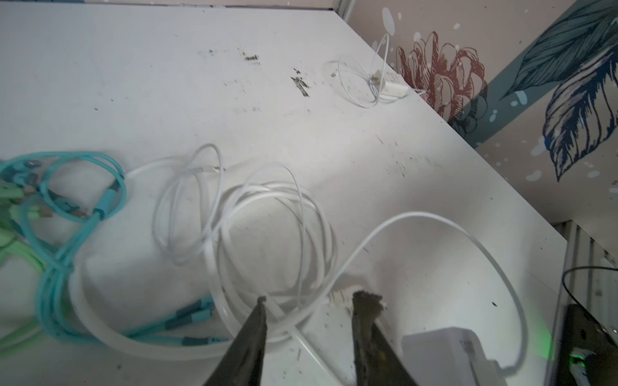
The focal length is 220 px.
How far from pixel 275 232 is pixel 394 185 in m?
0.196

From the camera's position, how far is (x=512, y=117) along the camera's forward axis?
0.451 meters

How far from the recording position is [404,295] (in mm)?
243

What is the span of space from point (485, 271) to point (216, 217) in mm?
356

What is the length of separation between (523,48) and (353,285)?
1.705ft

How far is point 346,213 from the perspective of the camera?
0.273 metres

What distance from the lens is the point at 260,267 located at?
20.8cm

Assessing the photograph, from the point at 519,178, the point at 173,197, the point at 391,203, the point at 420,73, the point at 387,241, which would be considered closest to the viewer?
the point at 173,197

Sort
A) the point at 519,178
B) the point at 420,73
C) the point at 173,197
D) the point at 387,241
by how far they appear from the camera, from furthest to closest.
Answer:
the point at 420,73
the point at 519,178
the point at 387,241
the point at 173,197

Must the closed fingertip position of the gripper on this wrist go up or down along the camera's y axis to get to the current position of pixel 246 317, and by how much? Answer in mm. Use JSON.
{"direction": "down", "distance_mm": 52}

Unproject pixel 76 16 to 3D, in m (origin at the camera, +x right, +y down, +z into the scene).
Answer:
(-0.307, -0.214, 0.287)

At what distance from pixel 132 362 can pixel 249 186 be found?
0.526 ft

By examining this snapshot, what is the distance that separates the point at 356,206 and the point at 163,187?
0.720ft

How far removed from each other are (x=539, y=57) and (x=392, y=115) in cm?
27.3

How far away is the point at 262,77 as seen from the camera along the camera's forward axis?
0.351 metres

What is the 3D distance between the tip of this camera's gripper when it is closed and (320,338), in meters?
0.126

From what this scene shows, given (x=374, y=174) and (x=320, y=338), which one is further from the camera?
(x=374, y=174)

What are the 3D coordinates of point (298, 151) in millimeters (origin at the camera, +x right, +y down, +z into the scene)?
(-13, -47, 298)

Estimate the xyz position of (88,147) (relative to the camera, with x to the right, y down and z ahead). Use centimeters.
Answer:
(-21.4, -3.7, 21.1)

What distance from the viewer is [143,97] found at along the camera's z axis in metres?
0.259

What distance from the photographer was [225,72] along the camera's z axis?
32.7 centimetres

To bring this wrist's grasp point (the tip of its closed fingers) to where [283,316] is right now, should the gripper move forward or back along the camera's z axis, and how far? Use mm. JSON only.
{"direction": "forward", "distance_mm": 99}

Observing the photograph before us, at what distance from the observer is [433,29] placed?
0.494 meters

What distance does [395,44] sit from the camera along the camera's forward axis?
0.569 meters

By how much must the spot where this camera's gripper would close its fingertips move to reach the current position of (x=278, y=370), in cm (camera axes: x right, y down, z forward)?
(-2.3, 8.6, 8.1)

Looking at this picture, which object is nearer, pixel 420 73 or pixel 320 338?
pixel 320 338

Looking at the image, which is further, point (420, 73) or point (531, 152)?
point (420, 73)
